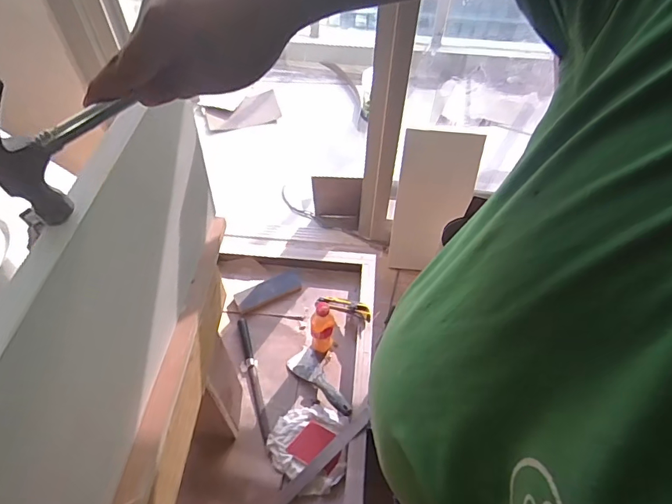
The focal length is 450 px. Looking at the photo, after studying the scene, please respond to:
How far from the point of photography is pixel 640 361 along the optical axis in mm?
190

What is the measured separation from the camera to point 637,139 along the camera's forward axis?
0.207 meters

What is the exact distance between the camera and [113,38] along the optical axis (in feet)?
4.081

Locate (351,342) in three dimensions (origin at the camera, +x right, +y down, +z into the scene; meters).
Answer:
(0.040, 0.229, 1.144)

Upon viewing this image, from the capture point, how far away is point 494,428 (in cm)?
26.6

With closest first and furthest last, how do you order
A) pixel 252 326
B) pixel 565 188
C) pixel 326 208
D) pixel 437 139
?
1. pixel 565 188
2. pixel 252 326
3. pixel 437 139
4. pixel 326 208

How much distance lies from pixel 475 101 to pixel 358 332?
737mm

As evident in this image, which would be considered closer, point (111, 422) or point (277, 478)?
point (111, 422)

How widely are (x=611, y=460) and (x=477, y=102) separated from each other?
1.248 meters

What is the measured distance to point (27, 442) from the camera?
0.421m

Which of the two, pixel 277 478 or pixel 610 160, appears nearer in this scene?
pixel 610 160

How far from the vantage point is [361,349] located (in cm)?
107.5

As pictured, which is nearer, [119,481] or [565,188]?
[565,188]

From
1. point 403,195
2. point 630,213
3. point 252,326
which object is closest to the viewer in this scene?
point 630,213

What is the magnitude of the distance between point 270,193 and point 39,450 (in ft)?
5.571

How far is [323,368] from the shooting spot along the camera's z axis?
1.082 m

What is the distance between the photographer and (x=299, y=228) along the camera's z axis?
1.769 meters

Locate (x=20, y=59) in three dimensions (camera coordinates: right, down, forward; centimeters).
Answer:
(-85.9, -52.3, 123.9)

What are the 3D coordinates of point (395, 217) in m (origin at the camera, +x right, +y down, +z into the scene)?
(0.216, -0.124, 1.638)

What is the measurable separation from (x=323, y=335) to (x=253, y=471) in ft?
1.030

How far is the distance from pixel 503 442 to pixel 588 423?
0.225ft

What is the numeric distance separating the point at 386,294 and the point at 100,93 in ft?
4.478

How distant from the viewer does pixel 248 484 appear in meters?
0.916
